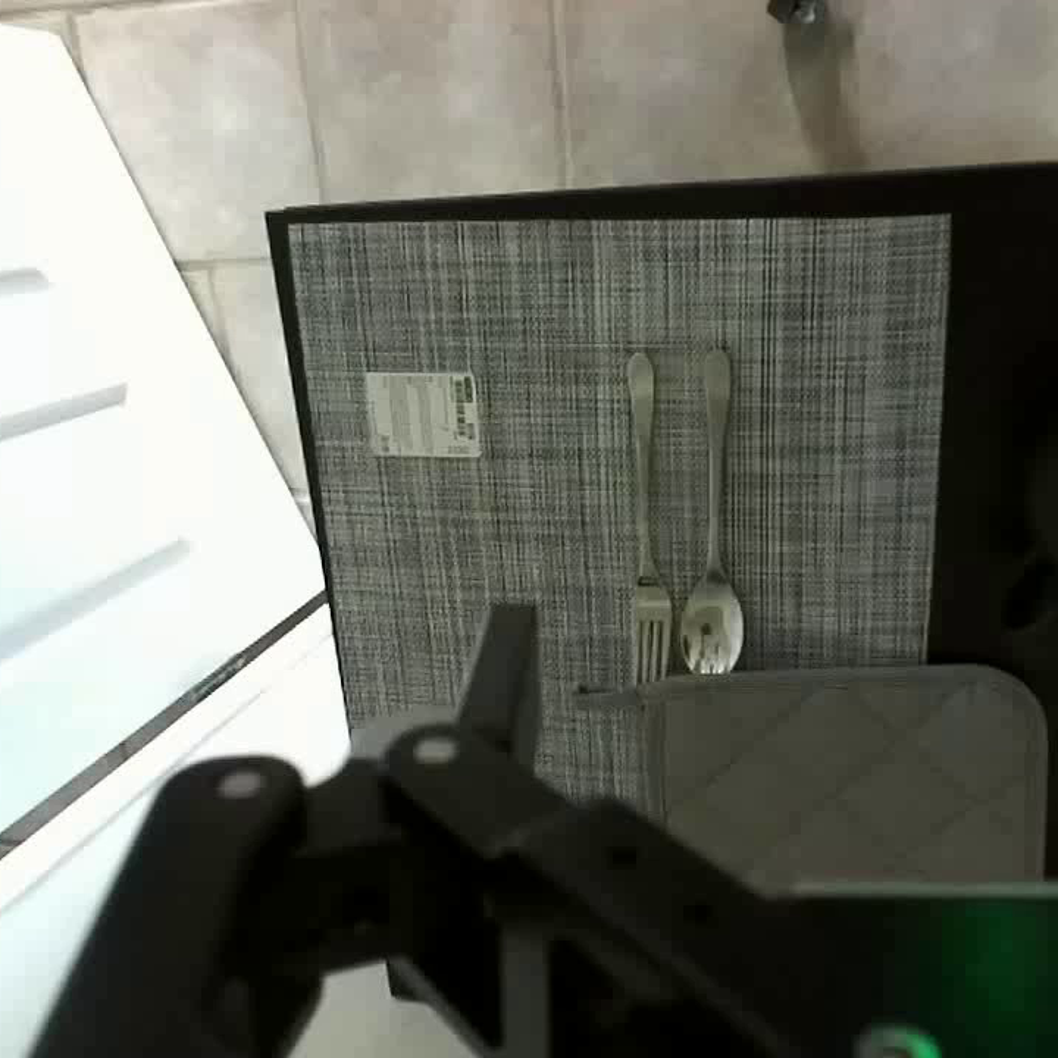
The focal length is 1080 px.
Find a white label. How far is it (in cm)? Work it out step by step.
Location: (425, 413)
Opposite edges: (366, 415), (479, 415)
Apparent size = 479 − 366 = 113 px
Real size ≈ 6.3 cm
Distance = focal length × real size / apparent size = 1080 × 6.3 / 113 = 60.2 cm
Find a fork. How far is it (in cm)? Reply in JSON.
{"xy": [651, 625], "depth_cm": 57.7}
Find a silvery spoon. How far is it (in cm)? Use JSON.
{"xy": [714, 625], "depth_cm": 56.3}
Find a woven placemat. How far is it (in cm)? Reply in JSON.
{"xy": [819, 325], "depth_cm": 51.1}
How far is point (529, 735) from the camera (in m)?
0.14
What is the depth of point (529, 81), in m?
1.22
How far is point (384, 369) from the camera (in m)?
0.57
